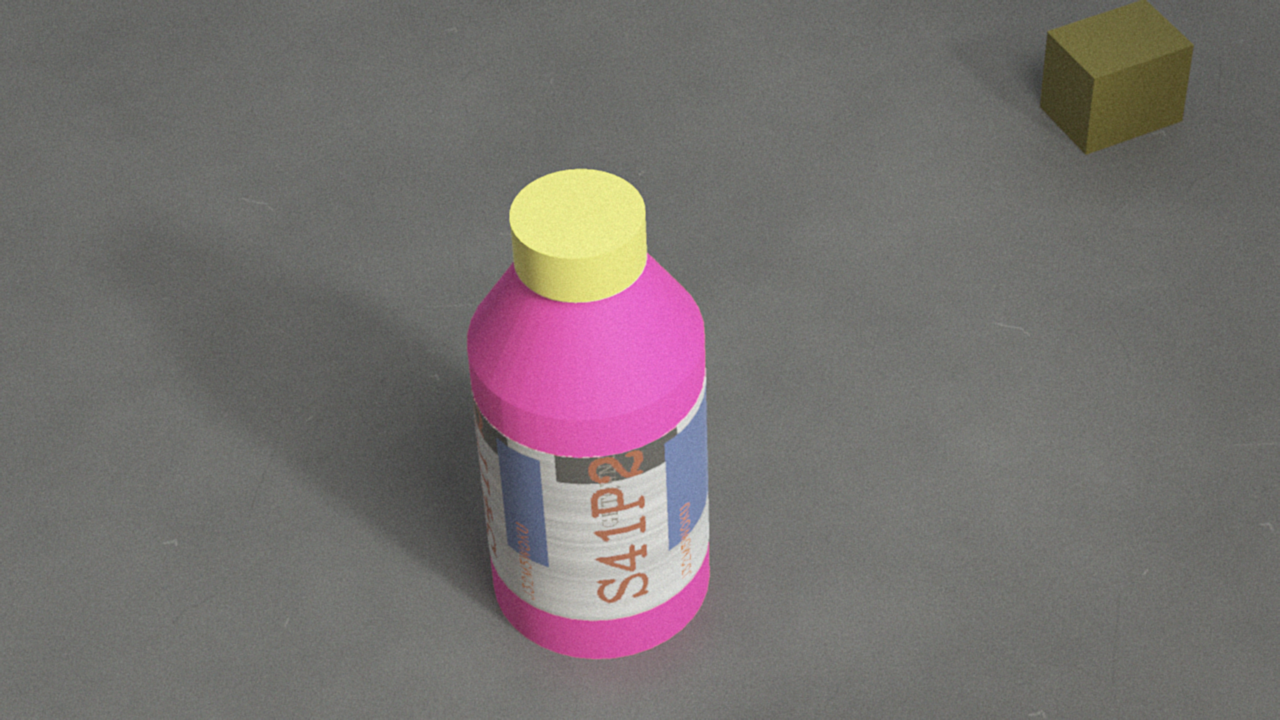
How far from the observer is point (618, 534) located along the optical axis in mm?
588

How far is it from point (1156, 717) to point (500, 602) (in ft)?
0.537

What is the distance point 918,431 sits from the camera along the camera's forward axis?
67.1cm

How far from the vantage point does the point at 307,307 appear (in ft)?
2.343

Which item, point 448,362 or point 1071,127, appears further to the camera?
point 1071,127

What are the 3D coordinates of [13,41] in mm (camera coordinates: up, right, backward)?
(103, -203, -809)

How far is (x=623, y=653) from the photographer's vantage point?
0.619 meters

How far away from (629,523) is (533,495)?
0.078ft

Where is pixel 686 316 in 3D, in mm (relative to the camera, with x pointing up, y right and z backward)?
(10, 11, -573)

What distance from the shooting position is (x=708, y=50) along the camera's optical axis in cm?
79.4

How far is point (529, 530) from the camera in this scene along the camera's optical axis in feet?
1.943

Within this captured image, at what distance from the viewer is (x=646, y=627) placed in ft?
2.017

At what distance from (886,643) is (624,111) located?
223 mm

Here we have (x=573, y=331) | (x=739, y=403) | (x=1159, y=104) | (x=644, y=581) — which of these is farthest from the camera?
(x=1159, y=104)

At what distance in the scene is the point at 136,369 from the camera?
27.49 inches

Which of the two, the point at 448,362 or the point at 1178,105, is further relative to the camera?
the point at 1178,105

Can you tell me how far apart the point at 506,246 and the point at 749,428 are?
0.102 meters
